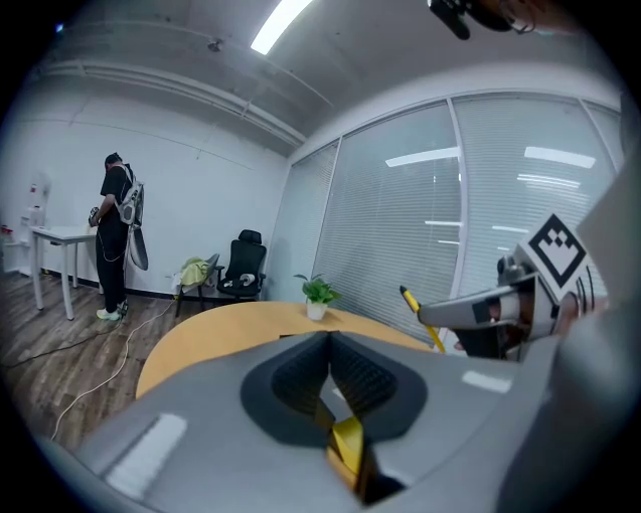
> how far apart pixel (337,266) and pixel (404,208)
I need it in millimetres. Digits only.
631
> how far apart pixel (360,171) and pixel (280,149)
I need it in millimetres. Digits only.
1921
> how far apart pixel (284,208) and pixel (380,238)
I need it in millimetres. Digits only.
1594
> Compare the depth of pixel (404,208) and pixel (273,250); which is closer to the camera?
pixel (404,208)
> Of pixel (280,149) and pixel (337,266), is the latter farther from the camera?
No.
> is pixel (284,208) further away than 1000 millimetres from cam
Yes.
> which of pixel (360,171) and pixel (380,238) does the camera see from farther away
pixel (360,171)
